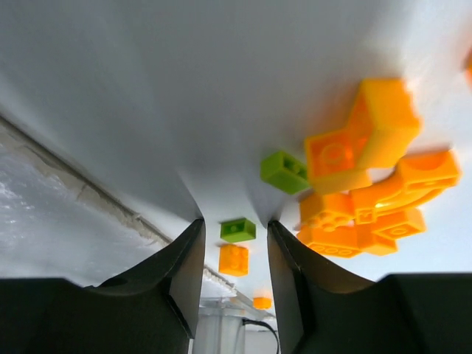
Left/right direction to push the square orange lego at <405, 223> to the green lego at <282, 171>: left.
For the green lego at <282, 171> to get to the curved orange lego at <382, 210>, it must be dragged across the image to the right.
